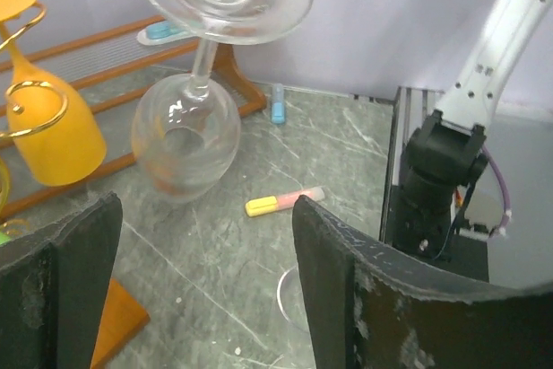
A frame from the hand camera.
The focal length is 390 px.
(1) Quick sanity check: is the stem at (x=203, y=74) closer than 0.04 m to the end effector tips?
A. No B. Yes
Solution: A.
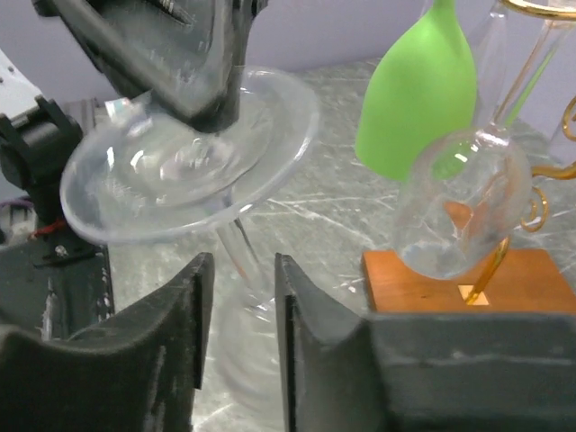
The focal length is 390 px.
(2) Quick sanity check: is the stem at (x=556, y=29) closer than 0.2 m to the end effector tips?
A. Yes B. No
Solution: A.
